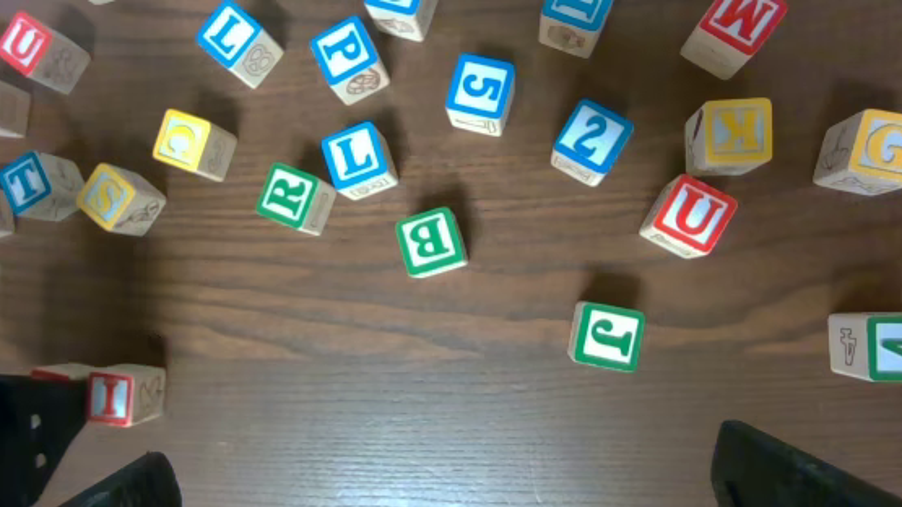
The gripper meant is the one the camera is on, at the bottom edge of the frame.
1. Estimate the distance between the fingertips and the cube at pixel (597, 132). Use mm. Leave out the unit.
218
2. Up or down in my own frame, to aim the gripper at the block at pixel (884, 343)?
down
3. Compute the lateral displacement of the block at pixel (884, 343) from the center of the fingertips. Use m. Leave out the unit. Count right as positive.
+0.209
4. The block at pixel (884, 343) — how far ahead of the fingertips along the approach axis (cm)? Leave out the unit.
13.7
